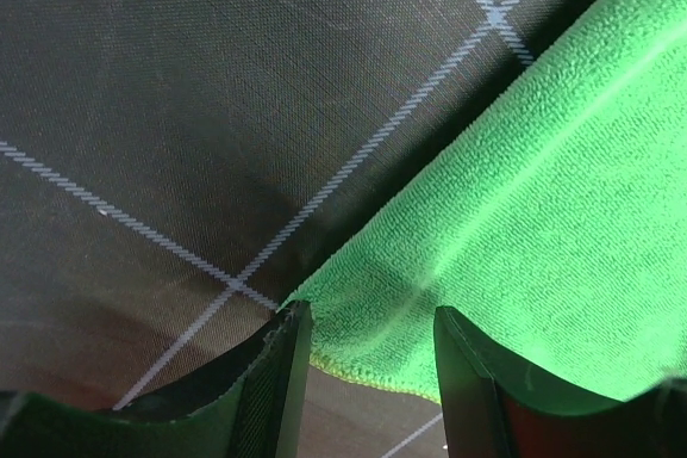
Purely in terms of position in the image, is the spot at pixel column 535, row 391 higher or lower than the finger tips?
lower
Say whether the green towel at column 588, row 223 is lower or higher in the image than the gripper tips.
higher
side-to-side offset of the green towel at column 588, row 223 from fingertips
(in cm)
right by 7
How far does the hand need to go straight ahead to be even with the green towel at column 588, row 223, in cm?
2
